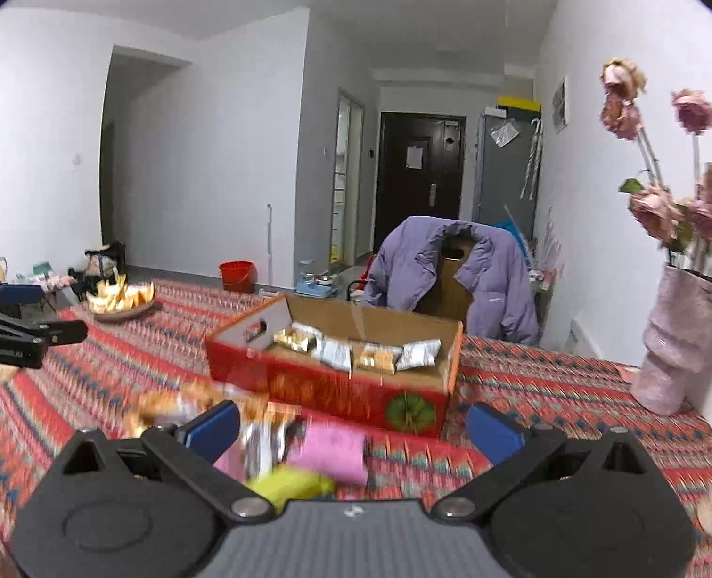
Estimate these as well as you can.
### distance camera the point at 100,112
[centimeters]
That's 204.9 cm.

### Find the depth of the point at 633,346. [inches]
It's 28.8 in away.

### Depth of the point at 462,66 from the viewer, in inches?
Close to 138.5 in.

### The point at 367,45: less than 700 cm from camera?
yes

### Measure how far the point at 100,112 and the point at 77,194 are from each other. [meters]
About 0.720 m apart.

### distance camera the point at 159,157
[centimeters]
Around 320.8 cm.

